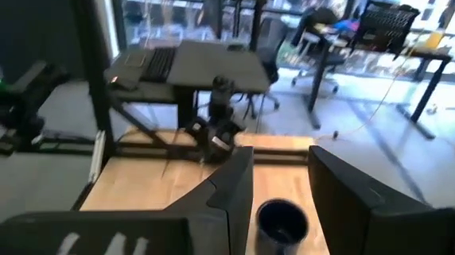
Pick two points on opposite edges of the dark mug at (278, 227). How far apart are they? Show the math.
Real span ≈ 9.9 cm
Endpoints: (257, 227), (308, 227)
Apparent span = 308 - 257 = 51 px
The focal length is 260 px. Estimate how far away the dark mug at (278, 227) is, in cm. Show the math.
Distance = focal length · real span / apparent span = 260 · 9.9 / 51 = 50.5 cm
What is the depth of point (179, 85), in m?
1.130
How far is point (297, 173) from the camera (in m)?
0.946
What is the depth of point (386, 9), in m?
2.245
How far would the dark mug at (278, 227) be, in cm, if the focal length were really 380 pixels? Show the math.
Distance = focal length · real span / apparent span = 380 · 9.9 / 51 = 73.8 cm
